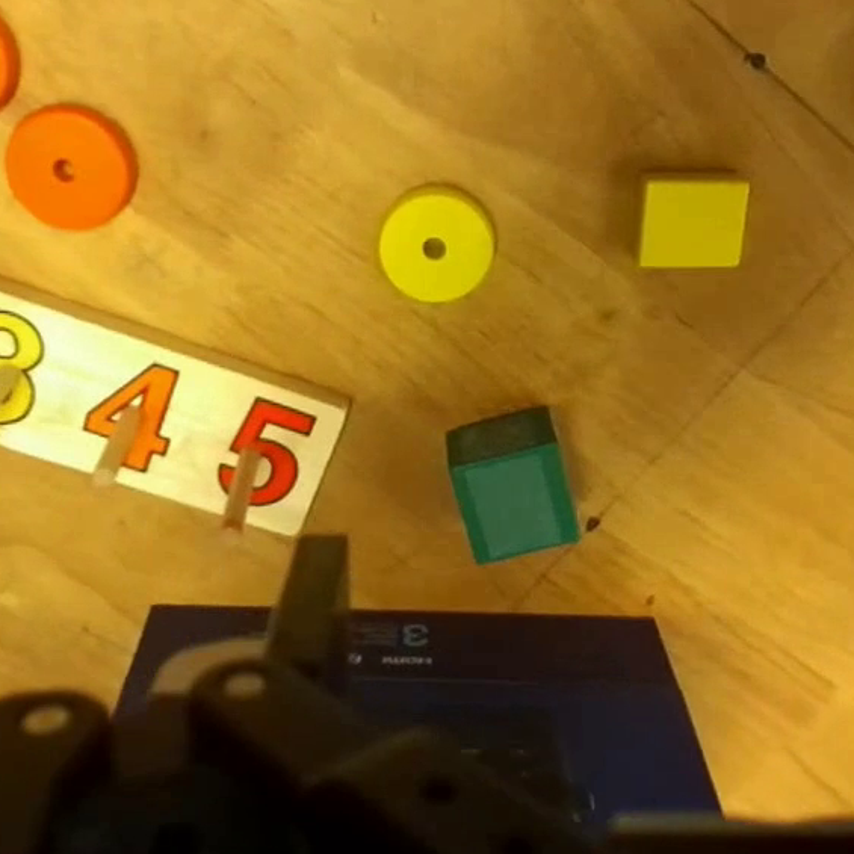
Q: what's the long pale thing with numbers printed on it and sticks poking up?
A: It's a wooden counting board with pegs.
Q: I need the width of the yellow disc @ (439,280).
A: about 1.4 inches
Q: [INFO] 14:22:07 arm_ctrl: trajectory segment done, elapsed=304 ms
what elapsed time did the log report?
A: 304 ms
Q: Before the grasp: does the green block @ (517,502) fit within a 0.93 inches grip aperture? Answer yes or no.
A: no
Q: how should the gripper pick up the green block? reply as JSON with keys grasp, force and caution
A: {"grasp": "close the jaws on two opposite sides", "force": "light to moderate", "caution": "avoid bumping the dark blue box nearby"}
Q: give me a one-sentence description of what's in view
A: A gripper's wrist view of a wooden surface with colored discs, a couple of blocks, a numbered peg board and a dark blue box.
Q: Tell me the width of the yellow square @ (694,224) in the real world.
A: about 1.3 inches
